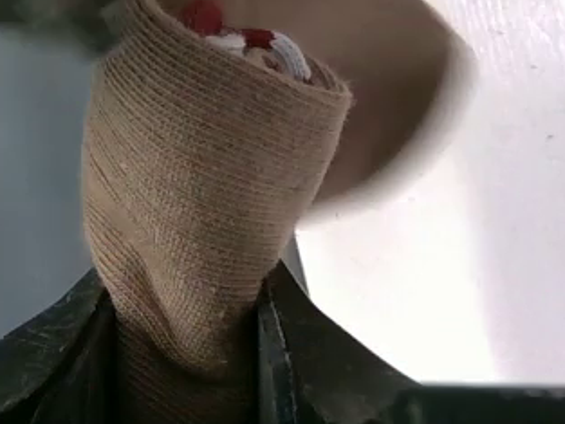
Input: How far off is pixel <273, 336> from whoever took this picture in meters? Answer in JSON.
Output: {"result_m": 0.096}
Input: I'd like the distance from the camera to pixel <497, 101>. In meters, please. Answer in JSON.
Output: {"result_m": 0.313}
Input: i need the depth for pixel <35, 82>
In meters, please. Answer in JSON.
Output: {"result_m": 0.590}
